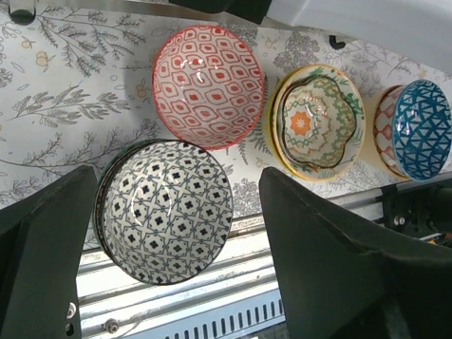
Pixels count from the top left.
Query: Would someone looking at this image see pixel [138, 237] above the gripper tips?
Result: No.
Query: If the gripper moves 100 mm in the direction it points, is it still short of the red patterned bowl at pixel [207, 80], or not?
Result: Yes.
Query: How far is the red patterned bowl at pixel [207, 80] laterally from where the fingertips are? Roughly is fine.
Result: Right by 3 cm.
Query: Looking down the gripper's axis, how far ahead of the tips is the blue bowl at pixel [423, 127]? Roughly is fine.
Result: Approx. 21 cm.
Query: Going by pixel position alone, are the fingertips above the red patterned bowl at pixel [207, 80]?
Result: No.
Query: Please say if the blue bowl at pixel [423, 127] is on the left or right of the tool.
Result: Right.
